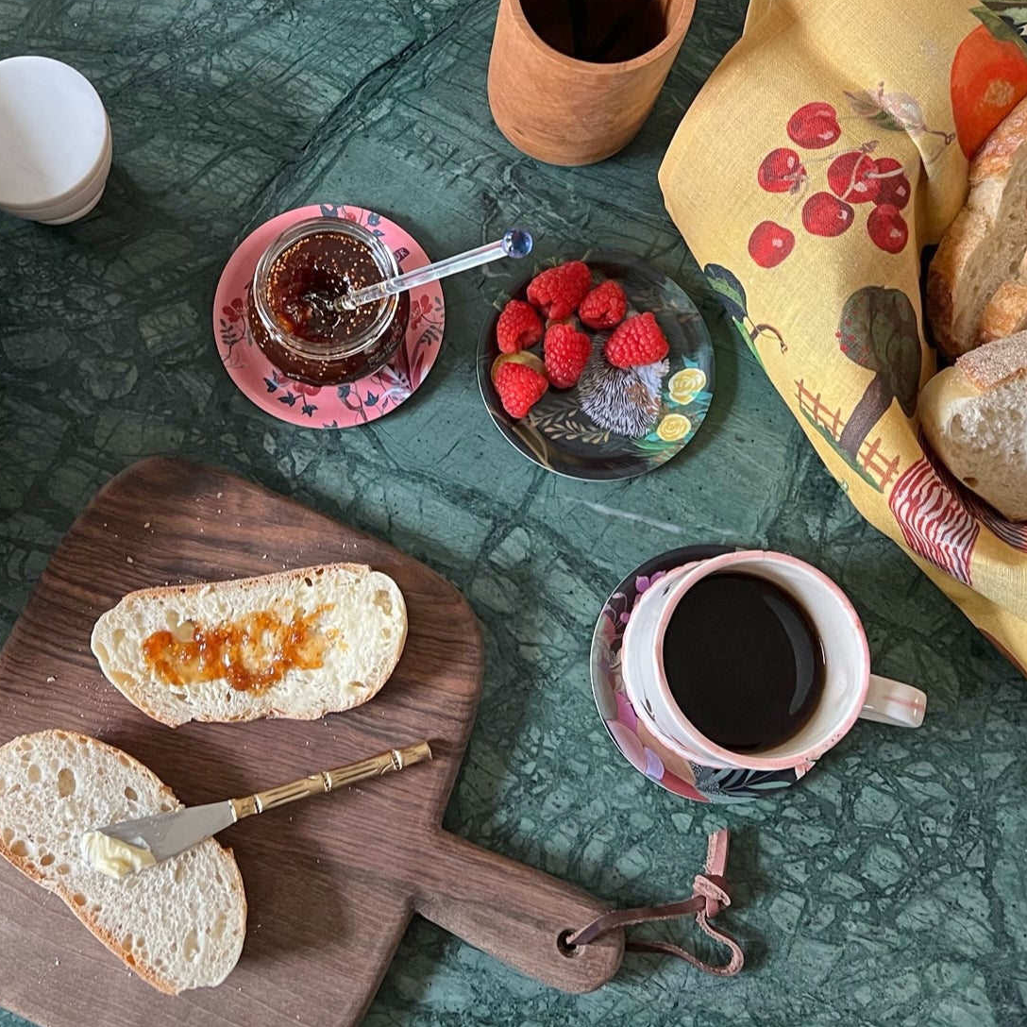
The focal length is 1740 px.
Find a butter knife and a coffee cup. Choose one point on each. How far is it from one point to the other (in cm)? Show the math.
Butter knife: at (224, 814), depth ~ 69.1 cm
Coffee cup: at (754, 663), depth ~ 68.7 cm
Difference in the image plane ~ 21.9 cm
Depth difference = 69.1 - 68.7 = 0.4 cm
Total distance = sqrt(difference in the image plane**2 + depth difference**2) = sqrt(21.9**2 + 0.4**2) = 21.9 cm
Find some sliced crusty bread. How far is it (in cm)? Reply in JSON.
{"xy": [254, 646], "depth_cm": 71.0}
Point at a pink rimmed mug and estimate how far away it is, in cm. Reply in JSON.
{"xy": [835, 647], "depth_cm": 68.4}
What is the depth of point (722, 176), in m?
0.696
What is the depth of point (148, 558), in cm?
72.2
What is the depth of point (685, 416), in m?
0.734
